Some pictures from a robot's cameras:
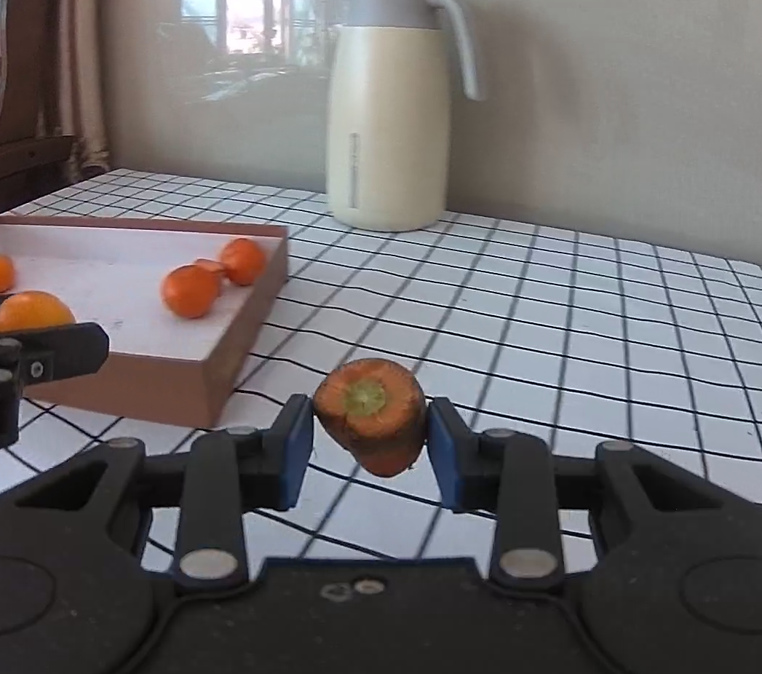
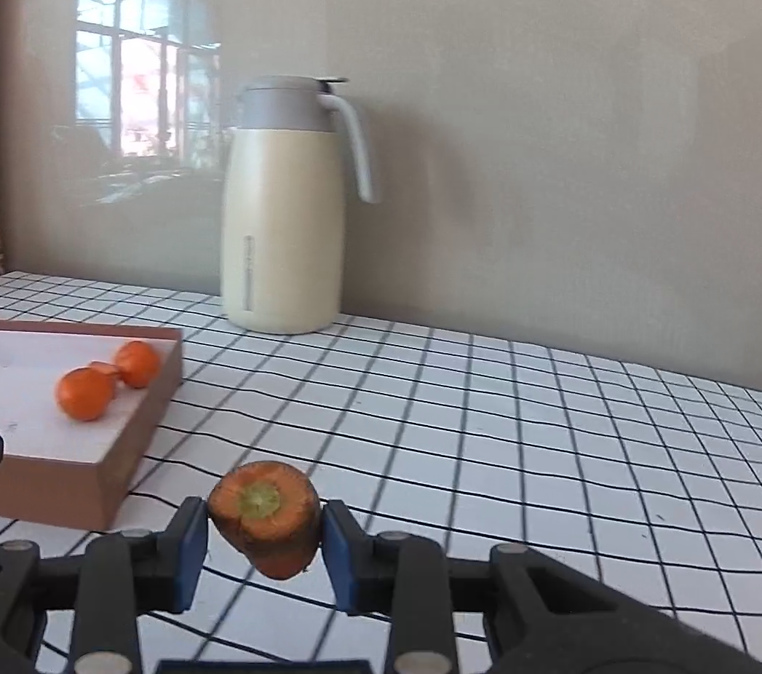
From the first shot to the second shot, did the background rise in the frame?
No
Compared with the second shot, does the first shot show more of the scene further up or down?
Down
